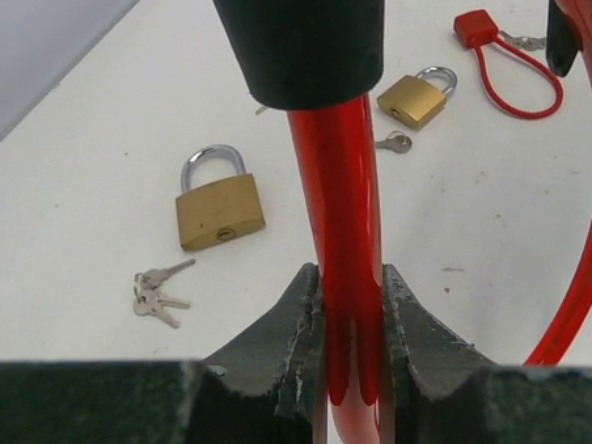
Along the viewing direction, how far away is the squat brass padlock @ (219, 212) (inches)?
Approximately 15.8 inches.
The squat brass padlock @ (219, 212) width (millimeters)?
Approximately 65 millimeters.
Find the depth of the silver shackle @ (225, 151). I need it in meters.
Approximately 0.454 meters.
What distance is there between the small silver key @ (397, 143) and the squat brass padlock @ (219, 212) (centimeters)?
Approximately 15.8 centimeters.
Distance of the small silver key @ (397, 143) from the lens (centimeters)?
Approximately 43.7 centimeters.
